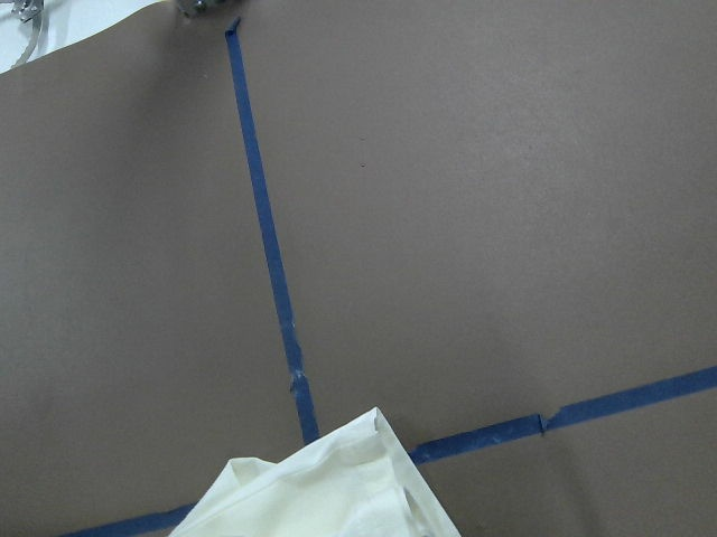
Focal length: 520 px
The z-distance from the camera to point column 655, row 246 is 29.1 centimeters.
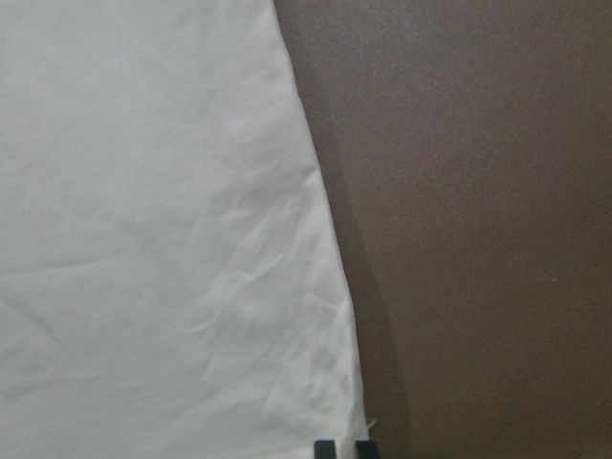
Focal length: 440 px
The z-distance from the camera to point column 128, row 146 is 20.5 centimeters.
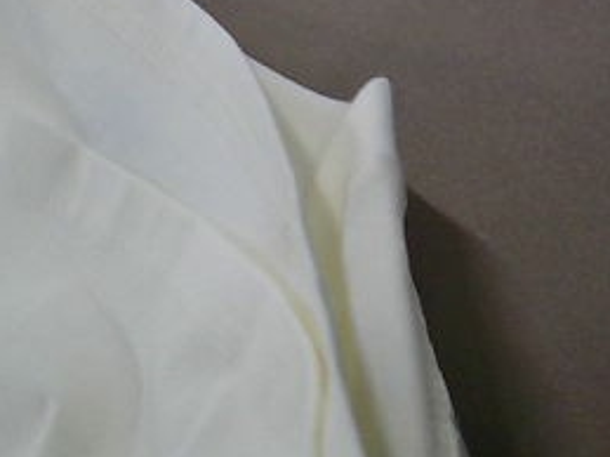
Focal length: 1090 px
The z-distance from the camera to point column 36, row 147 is 26.8 centimeters.
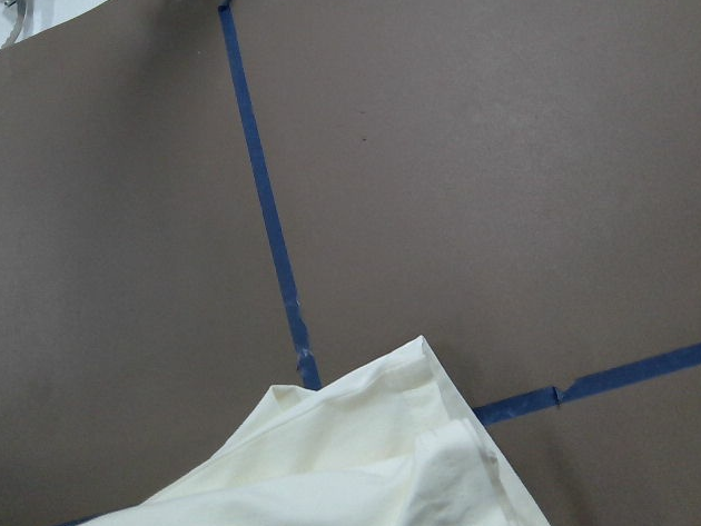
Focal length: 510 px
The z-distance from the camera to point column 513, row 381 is 27.7 centimeters.
